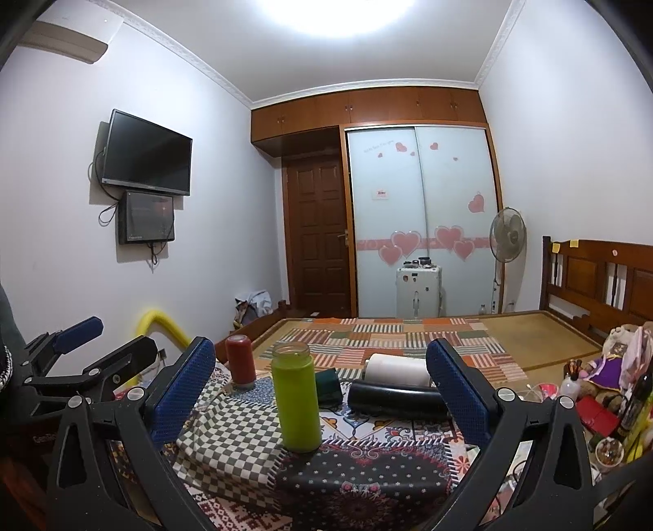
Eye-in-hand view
Relative to the camera, is the surface at (436, 148) farther off than the surface at (197, 88)? Yes.
Determine the distance from the surface at (354, 240) to the surface at (436, 148). [m] 1.25 metres.
Give me the range from the camera to the surface at (228, 135). [m] 2.08 metres.
Say the depth of the surface at (354, 240). [m] 2.41 metres.
In this image, is the surface at (380, 129) over 0.9 metres away from the camera? Yes.
